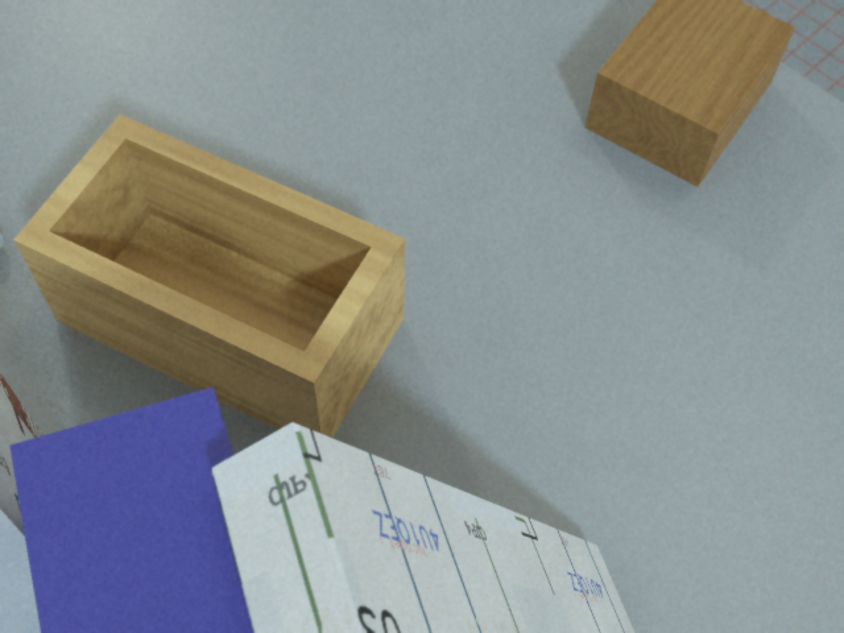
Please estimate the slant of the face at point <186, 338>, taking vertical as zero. 0 degrees
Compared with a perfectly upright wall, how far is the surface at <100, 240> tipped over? 0 degrees
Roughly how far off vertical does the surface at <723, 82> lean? 90 degrees
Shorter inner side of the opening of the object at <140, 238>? 0.032 m
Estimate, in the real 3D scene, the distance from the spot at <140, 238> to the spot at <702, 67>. 0.163 m
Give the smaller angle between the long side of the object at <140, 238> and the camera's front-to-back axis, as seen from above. 65 degrees
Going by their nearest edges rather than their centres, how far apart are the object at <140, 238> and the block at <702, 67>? 0.086 m
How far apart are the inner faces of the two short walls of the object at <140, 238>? 0.070 m
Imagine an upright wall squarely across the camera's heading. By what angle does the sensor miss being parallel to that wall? 60 degrees
